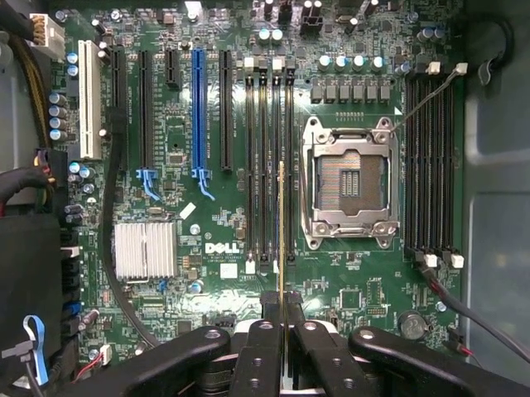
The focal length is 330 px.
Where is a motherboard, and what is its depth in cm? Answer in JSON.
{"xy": [236, 93], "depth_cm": 25.3}
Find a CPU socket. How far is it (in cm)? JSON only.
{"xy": [349, 165], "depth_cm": 25.4}
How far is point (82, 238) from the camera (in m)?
0.256
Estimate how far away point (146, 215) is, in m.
0.256
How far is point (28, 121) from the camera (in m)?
0.237
